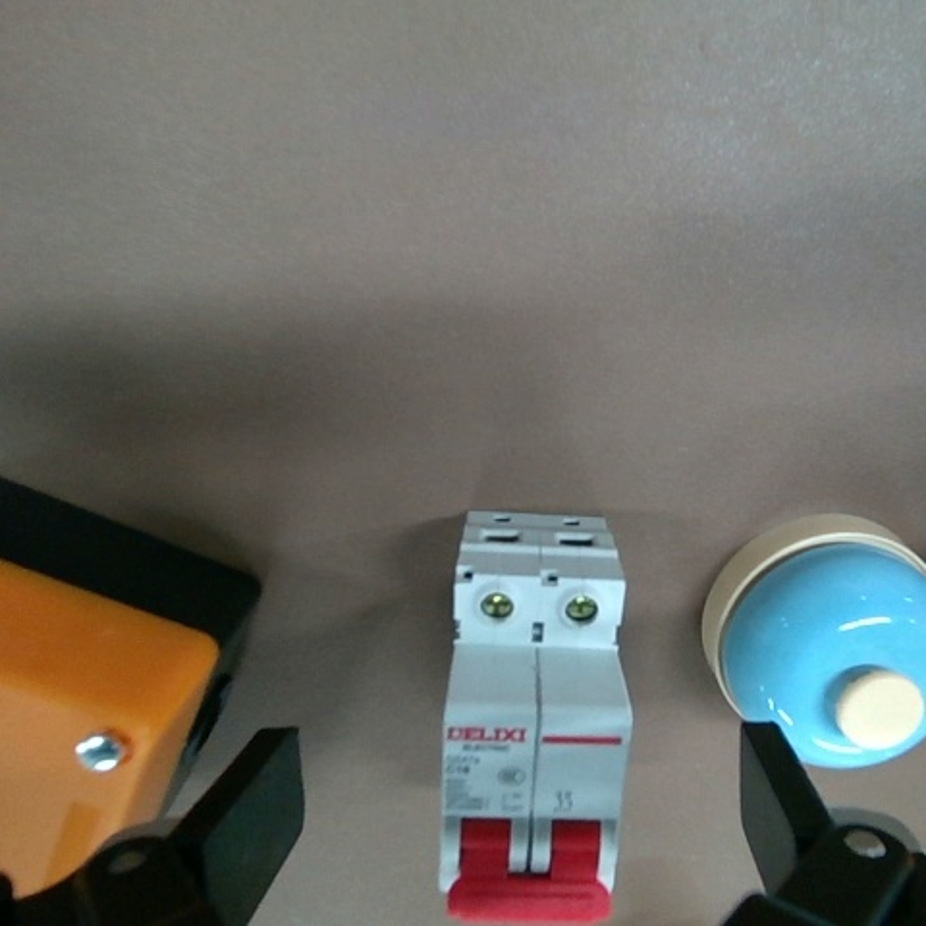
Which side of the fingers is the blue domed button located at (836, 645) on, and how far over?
7 centimetres right.
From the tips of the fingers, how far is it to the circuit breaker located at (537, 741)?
About 3 centimetres.
